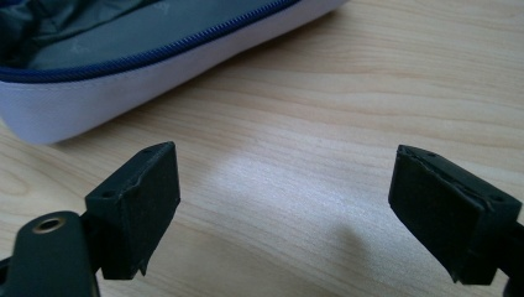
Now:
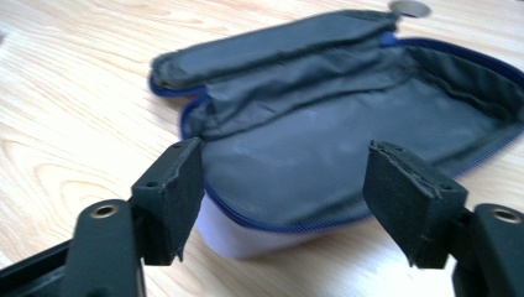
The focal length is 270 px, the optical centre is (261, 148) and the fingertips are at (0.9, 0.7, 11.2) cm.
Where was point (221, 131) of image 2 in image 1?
[59, 34]
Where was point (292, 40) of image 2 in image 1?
out of view
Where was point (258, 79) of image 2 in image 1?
out of view
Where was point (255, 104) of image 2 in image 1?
[100, 3]
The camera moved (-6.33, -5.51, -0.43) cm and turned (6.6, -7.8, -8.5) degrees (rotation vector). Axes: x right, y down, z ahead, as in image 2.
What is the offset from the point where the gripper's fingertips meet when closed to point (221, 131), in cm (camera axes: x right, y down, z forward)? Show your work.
Match in image 1: (59, 34)
Lens distortion: small
With the camera's turn undone = (59, 34) rotated by (-6.6, 7.8, 8.5) degrees = (132, 54)
Shift in x = 132 - 221 = -89 px
Pixels from centre = 132 - 261 = -129 px
Depth = (focal length · move right - pixels from centre · move ahead) / shift = (270 · (-6.33) - (-129) · (-0.43)) / (-89) = (-1709.1 - 55.47) / (-89) = -1764.57 / (-89) = 19.8 cm
Right of the camera = (x - centre x) · depth / focal length = (221 - 261) · 19.8 / 270 = -2.9 cm
Down from the camera = (y - centre y) · depth / focal length = (131 - 148) · 19.8 / 270 = -1.2 cm
From the fingertips = (right, down, depth) - fingertips = (-2.9, -1.2, 19.8) - (0.9, 0.7, 11.2) = (-3.8, -1.9, 8.6) cm
Between the fingers? no
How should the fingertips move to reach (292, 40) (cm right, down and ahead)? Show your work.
Match in image 1: out of view, so can't triangulate
Depth by eye ≈ 22.0 cm
Right of the camera = (x - centre x) · depth / focal length = (292 - 261) · 22.0 / 270 = 2.5 cm
Down from the camera = (y - centre y) · depth / focal length = (40 - 148) · 22.0 / 270 = -8.8 cm
From the fingertips = (right, down, depth) - fingertips = (2.5, -8.8, 22.0) - (0.9, 0.7, 11.2) = (1.6, -9.5, 10.8) cm
Between the fingers? no
